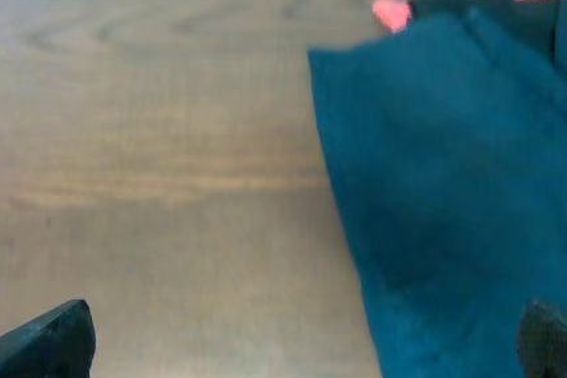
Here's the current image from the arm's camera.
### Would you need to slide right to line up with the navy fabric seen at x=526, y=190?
Yes

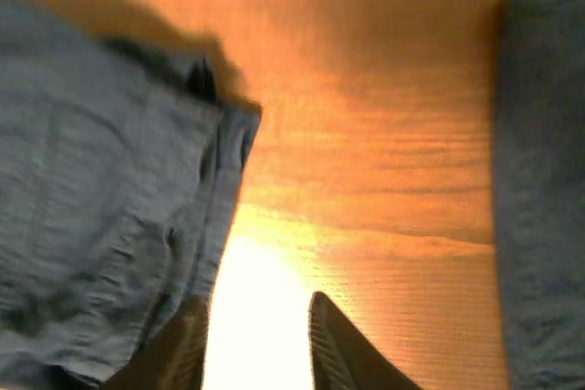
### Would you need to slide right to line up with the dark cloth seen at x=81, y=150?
No

